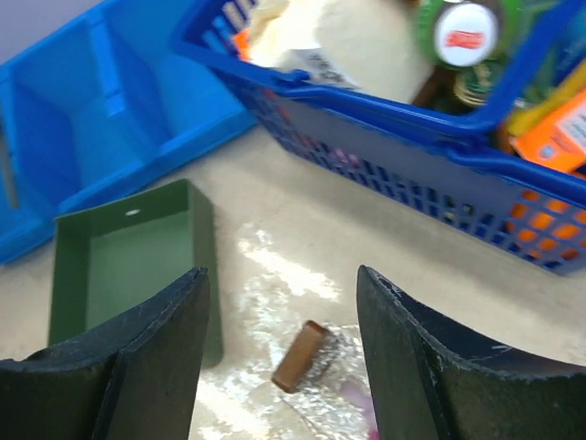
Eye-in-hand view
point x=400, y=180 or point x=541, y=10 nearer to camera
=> point x=541, y=10
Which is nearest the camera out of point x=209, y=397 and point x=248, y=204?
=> point x=209, y=397
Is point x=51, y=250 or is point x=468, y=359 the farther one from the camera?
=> point x=51, y=250
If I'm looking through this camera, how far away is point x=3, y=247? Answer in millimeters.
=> around 532 mm
